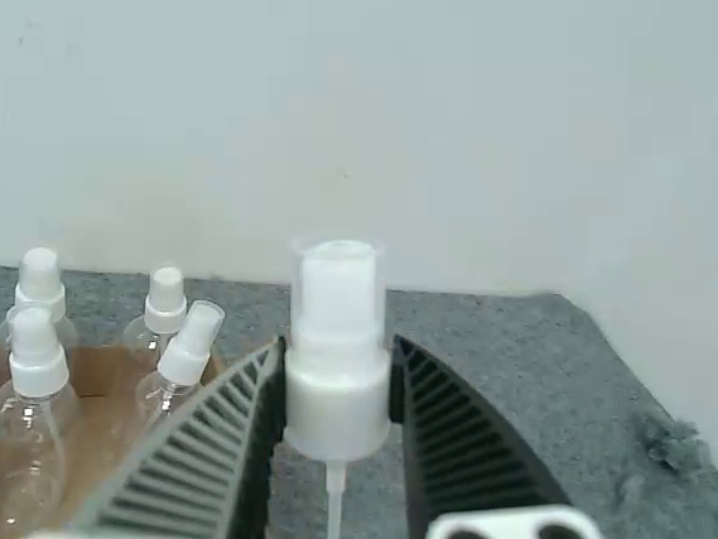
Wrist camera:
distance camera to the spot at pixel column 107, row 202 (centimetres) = 54
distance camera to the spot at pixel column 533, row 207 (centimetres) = 70
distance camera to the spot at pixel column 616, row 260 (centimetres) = 76
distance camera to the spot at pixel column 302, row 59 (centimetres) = 50
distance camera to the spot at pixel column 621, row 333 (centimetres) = 75
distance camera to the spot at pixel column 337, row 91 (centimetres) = 53
